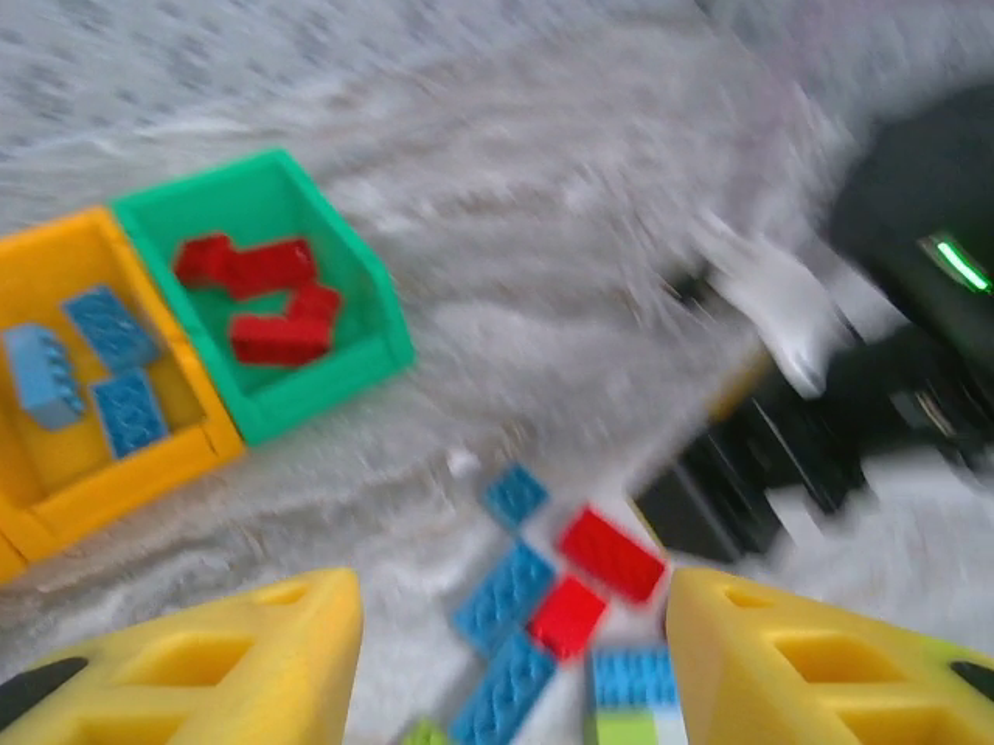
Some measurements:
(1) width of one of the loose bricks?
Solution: Approx. 34mm
